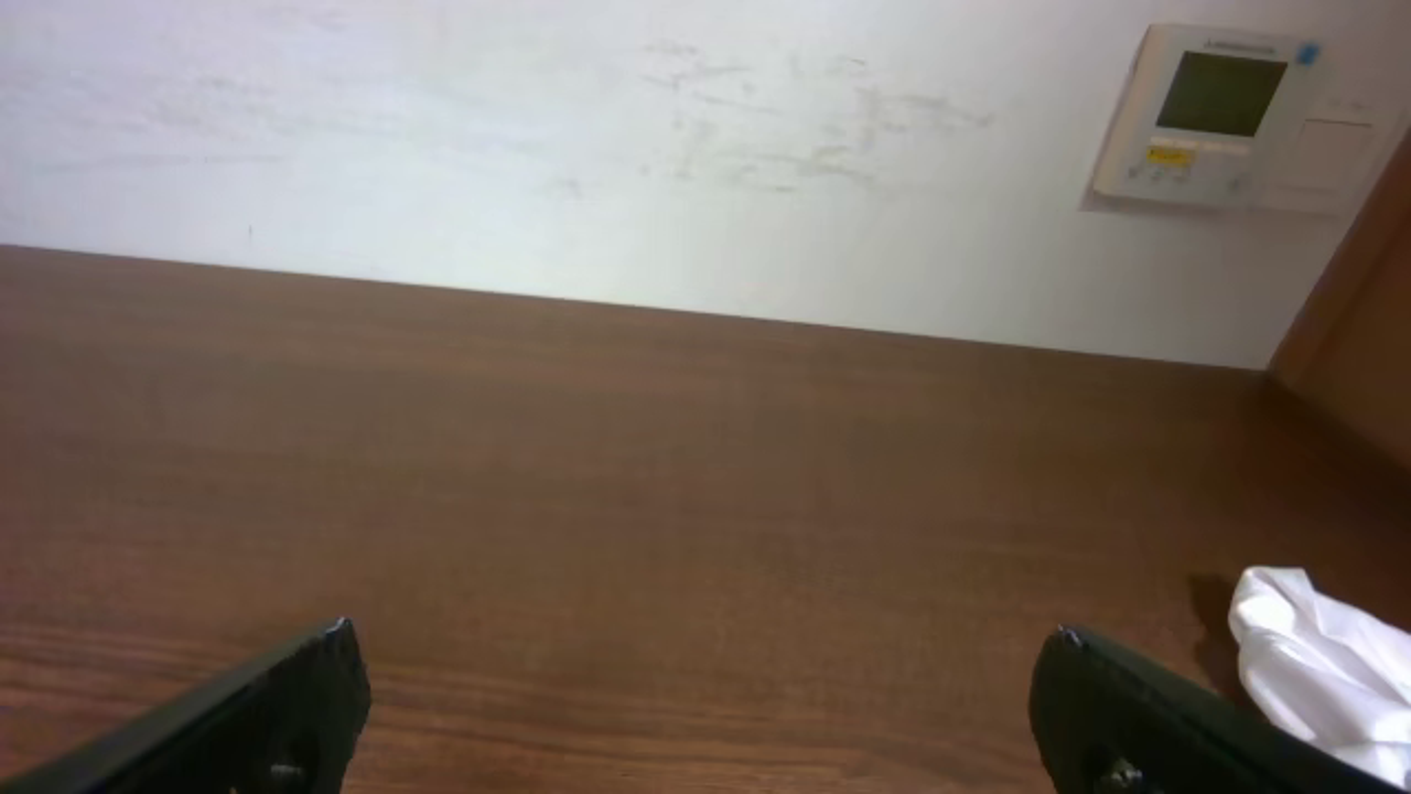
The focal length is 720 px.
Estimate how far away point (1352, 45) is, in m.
0.518
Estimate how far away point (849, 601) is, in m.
0.345
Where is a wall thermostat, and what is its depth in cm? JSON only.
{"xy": [1231, 115], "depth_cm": 54.0}
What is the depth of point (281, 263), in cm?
60.5
